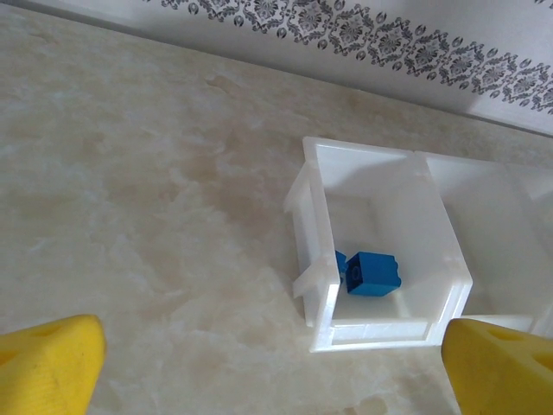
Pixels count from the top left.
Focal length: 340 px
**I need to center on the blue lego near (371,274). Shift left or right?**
right

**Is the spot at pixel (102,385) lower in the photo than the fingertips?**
yes

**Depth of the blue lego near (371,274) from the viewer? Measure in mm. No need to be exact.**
311

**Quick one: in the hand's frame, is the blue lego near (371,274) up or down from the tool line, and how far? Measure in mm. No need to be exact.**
117 down

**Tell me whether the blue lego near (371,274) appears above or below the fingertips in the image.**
above

